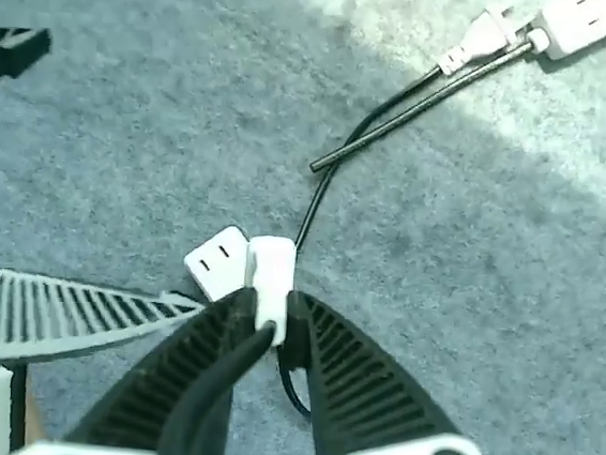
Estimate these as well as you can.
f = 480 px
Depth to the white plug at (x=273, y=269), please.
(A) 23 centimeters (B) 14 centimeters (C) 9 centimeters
B
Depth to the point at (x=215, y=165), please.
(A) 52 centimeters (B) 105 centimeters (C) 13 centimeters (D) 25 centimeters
D
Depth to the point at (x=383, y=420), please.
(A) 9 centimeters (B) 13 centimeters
A
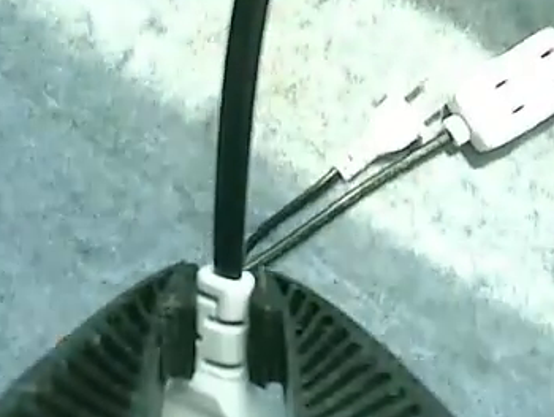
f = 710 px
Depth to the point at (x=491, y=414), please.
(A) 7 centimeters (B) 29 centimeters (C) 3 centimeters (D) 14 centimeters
B
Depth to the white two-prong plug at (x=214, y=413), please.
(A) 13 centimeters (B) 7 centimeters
A
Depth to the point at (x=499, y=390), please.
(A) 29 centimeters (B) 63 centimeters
A
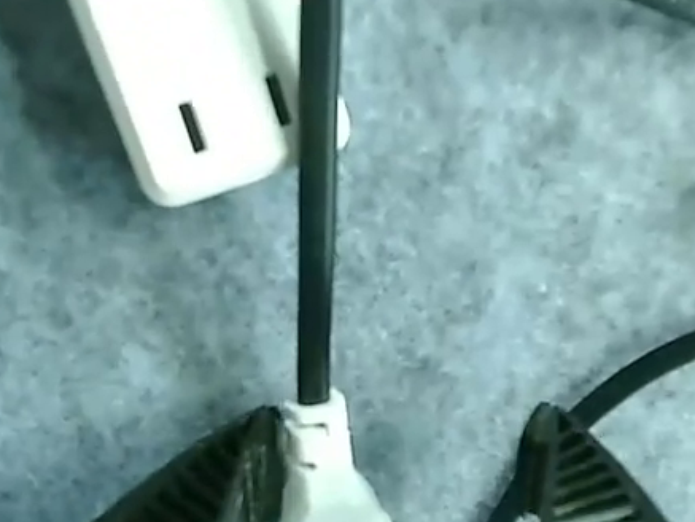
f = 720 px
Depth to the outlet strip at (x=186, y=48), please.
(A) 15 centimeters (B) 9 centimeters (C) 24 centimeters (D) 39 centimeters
B
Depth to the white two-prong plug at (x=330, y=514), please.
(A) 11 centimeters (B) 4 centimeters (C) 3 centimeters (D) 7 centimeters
A
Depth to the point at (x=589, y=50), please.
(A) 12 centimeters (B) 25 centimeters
A
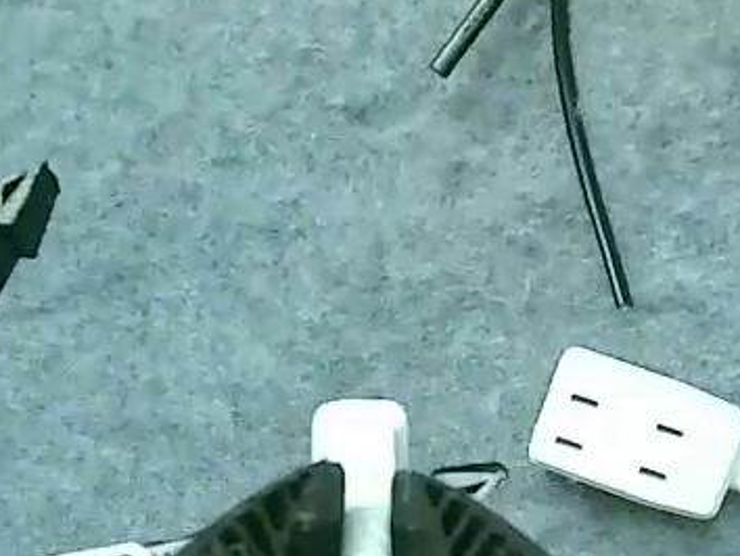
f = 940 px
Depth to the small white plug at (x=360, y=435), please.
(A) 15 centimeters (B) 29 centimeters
A
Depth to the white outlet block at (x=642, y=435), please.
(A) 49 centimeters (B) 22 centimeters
B
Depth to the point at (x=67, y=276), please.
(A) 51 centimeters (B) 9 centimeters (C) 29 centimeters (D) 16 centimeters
C
